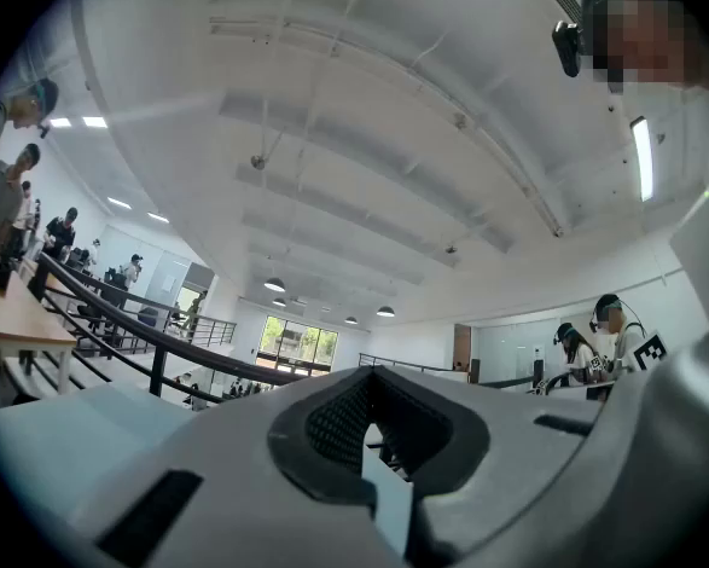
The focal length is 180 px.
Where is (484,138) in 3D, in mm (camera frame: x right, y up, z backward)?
(1504, 1715, -1473)

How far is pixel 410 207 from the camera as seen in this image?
3.274 meters

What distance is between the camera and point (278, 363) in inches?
293.84

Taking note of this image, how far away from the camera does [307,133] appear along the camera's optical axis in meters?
2.045

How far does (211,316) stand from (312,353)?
4.392 metres

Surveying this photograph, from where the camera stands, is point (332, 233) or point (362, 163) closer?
point (362, 163)

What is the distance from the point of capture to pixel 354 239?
15.224ft

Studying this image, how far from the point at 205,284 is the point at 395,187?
584.4 centimetres

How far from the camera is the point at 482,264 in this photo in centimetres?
420.4

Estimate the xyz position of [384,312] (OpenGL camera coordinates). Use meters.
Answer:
(0.880, -0.839, -5.280)

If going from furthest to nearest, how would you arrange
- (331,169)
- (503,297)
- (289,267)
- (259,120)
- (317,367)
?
(317,367) > (289,267) > (503,297) > (331,169) > (259,120)

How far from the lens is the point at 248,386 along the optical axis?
22.165 feet

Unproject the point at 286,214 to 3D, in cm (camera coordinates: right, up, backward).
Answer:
(-165.0, 166.5, -414.6)

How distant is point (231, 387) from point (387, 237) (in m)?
8.340

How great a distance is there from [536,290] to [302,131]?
505.5 centimetres

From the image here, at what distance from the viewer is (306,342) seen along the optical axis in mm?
7875

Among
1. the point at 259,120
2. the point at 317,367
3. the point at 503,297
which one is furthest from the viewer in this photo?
the point at 317,367

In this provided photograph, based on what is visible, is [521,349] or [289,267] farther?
[289,267]

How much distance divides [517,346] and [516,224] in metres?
3.809

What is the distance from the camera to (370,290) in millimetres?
6845

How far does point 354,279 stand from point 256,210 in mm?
3726

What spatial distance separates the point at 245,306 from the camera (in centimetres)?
730.2

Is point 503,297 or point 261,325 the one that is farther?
point 261,325
